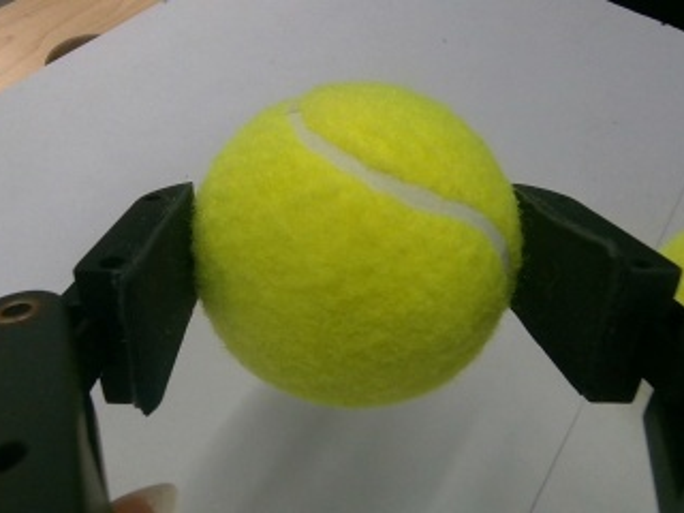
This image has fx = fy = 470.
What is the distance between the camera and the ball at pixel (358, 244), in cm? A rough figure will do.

roughly 6 centimetres

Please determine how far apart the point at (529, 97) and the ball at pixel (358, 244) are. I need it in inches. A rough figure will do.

roughly 9 inches

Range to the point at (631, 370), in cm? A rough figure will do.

roughly 8 centimetres

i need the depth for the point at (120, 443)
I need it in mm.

roughly 150 millimetres

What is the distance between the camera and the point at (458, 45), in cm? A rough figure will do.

roughly 28 centimetres

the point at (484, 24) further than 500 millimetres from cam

no

